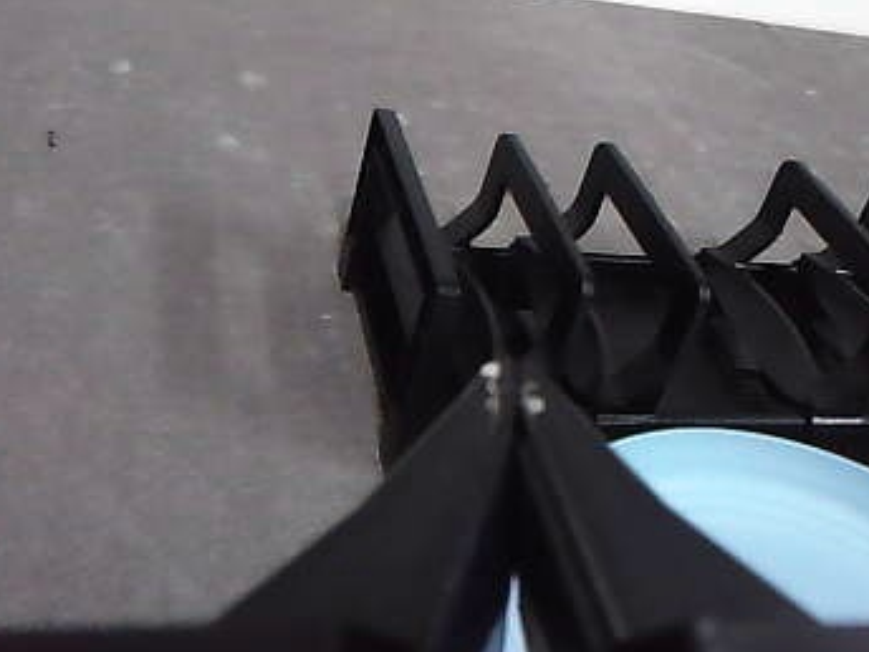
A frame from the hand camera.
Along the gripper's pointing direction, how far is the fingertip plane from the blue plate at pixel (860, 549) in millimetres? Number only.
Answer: 203
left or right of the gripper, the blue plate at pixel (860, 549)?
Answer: right
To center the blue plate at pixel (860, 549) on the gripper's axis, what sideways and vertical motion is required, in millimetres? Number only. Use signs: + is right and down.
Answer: 117, 182
